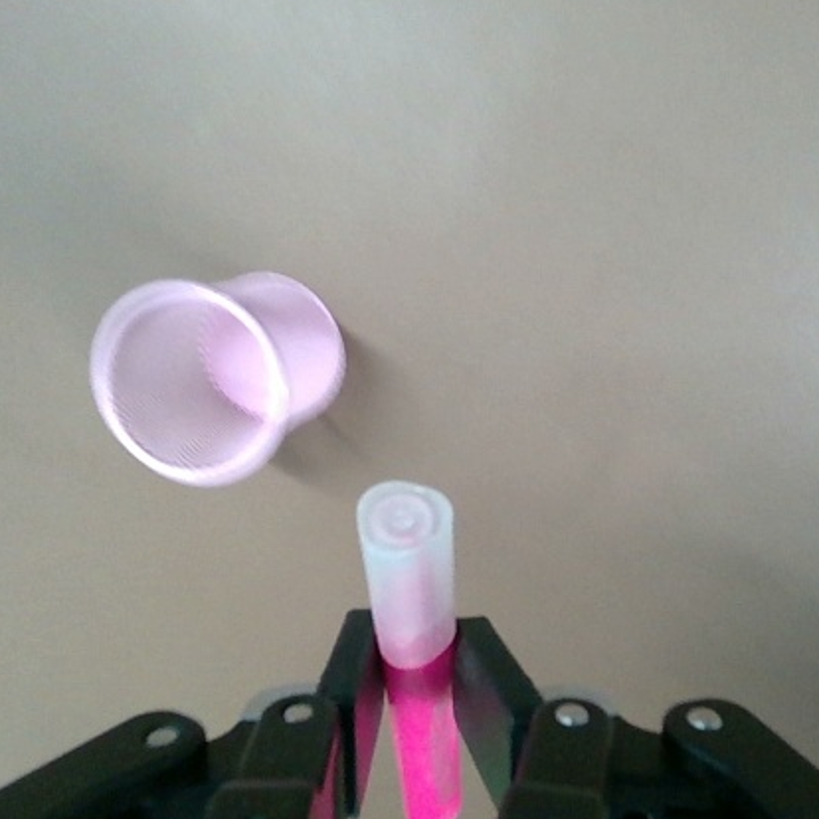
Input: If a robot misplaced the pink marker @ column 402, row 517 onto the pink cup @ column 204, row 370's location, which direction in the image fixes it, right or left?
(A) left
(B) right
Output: B
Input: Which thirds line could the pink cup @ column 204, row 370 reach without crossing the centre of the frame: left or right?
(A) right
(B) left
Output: B
